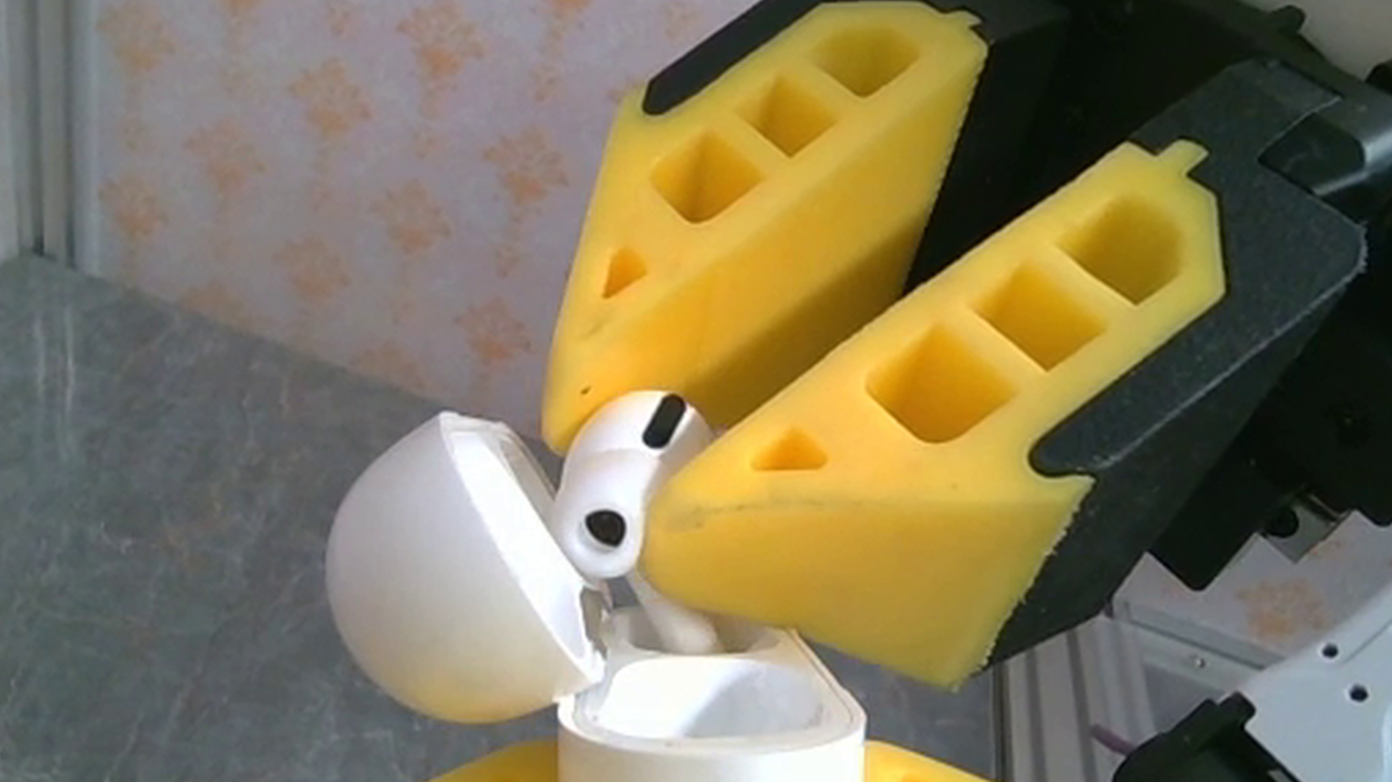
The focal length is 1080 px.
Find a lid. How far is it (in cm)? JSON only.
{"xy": [460, 605], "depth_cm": 6.3}
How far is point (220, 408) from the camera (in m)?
0.650
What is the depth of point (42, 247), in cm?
77.3
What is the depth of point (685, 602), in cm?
10.4
